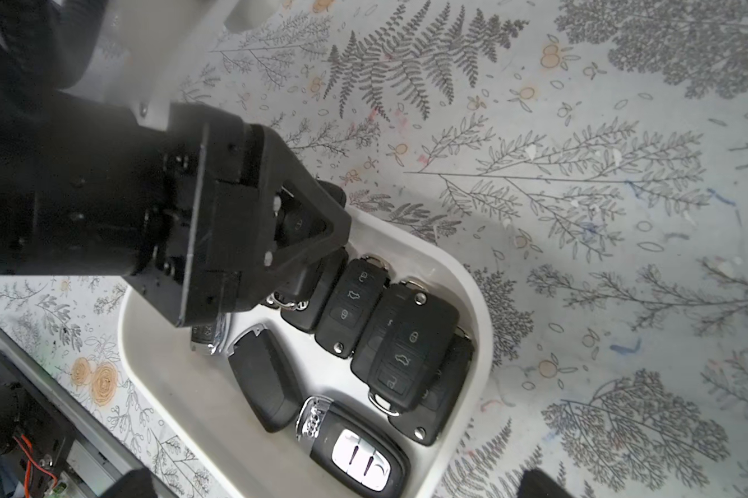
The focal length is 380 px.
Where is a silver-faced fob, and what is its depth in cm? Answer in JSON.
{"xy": [353, 456], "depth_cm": 23.5}
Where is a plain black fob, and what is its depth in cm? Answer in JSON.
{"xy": [267, 382], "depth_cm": 27.0}
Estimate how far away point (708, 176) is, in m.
0.20
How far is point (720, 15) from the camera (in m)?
0.21
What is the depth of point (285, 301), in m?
0.25
